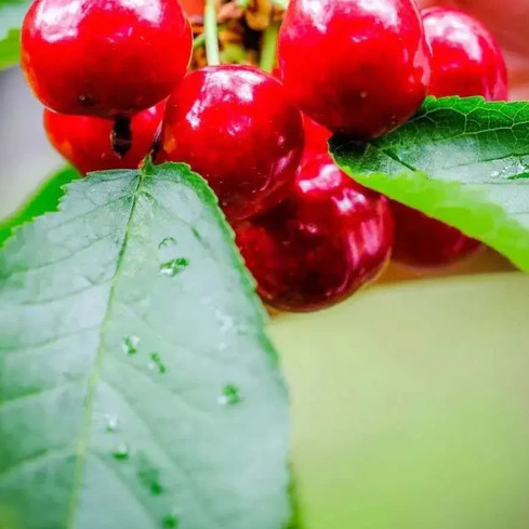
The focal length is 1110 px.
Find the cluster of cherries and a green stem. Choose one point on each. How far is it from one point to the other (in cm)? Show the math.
Cluster of cherries: at (262, 114), depth ≈ 15.3 cm
Green stem: at (211, 32), depth ≈ 17.5 cm
Offset across the image ≈ 1.6 cm
Depth offset = 17.5 - 15.3 = 2.2 cm
Straight-line distance = √(offset across the image² + depth offset²) = √(1.6² + 2.2²) = 2.7 cm
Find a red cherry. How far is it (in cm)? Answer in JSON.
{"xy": [354, 50], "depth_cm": 15.0}
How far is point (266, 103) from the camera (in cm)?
15.4
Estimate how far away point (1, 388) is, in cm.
12.7
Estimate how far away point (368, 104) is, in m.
0.15
